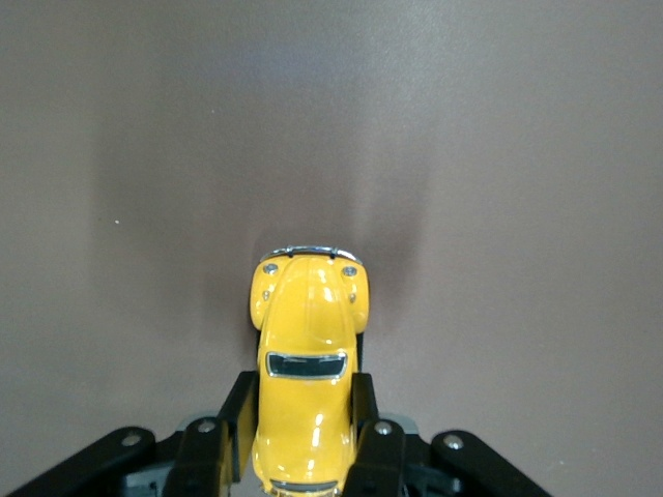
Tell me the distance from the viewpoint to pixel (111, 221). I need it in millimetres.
162
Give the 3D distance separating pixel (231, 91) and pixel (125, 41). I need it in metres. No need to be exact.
0.04
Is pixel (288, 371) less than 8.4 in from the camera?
Yes
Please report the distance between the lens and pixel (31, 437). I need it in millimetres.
170
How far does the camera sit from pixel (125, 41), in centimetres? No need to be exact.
15
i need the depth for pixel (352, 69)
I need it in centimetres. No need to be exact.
16
